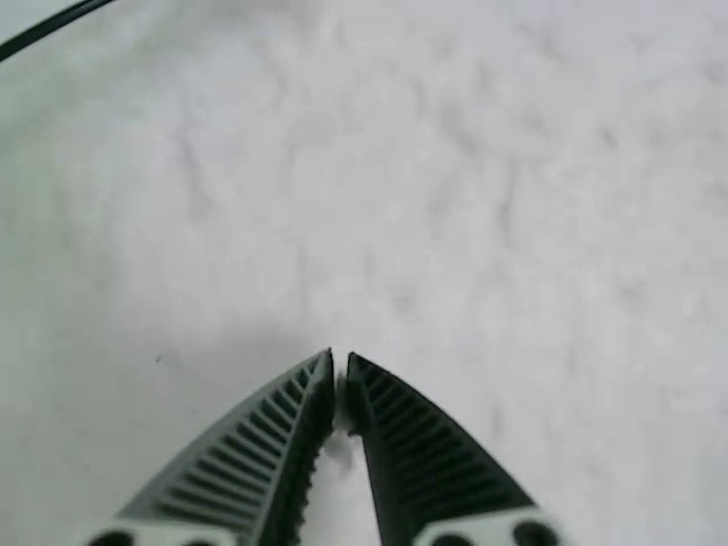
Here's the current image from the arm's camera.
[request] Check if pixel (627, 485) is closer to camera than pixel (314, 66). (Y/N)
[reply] Y
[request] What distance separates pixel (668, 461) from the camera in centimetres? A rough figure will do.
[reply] approximately 13 cm
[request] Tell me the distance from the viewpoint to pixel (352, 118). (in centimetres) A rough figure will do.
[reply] approximately 15 cm
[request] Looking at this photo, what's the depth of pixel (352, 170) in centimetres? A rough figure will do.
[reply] approximately 15 cm
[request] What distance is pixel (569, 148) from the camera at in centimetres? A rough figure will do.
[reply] approximately 15 cm
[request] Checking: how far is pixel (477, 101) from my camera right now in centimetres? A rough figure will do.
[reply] approximately 15 cm
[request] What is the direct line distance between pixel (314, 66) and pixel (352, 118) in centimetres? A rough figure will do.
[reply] approximately 2 cm
